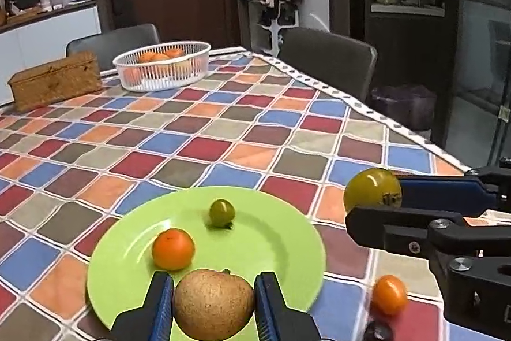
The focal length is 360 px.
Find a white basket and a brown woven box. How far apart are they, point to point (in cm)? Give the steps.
White basket: pixel (177, 71), depth ≈ 86.5 cm
Brown woven box: pixel (45, 84), depth ≈ 86.0 cm
Offset across the image ≈ 36.5 cm
Depth offset = 86.5 - 86.0 = 0.5 cm
Total distance = √(offset across the image² + depth offset²) = √(36.5² + 0.5²) = 36.5 cm
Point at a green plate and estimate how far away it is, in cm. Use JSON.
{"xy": [270, 236], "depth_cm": 35.7}
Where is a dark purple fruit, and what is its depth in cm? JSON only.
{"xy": [379, 334], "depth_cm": 23.1}
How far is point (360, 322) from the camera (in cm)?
26.6
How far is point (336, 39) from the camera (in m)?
0.754
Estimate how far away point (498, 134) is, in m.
1.069
